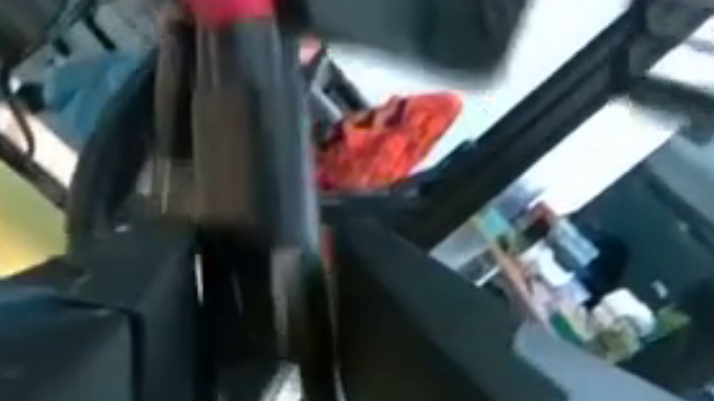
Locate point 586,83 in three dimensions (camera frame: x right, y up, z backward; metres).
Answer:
(0.169, 0.090, -0.671)

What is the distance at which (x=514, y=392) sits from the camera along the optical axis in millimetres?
67

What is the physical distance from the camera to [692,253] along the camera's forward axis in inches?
187.04

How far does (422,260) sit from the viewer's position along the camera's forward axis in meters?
0.092

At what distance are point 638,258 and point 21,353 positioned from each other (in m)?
4.905

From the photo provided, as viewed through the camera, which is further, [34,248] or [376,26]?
[34,248]

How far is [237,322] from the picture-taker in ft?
0.343

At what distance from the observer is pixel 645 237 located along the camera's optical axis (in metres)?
4.768

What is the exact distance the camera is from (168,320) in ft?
0.265

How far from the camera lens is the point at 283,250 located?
10.1 cm

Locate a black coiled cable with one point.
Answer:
(240, 127)

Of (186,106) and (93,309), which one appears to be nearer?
(93,309)

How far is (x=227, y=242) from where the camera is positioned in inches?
4.02

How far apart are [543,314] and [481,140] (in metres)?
3.592

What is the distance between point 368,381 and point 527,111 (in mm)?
605

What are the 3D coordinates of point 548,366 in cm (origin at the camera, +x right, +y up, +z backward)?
(1.4, -1.3, -7.2)

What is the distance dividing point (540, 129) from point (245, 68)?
600 millimetres
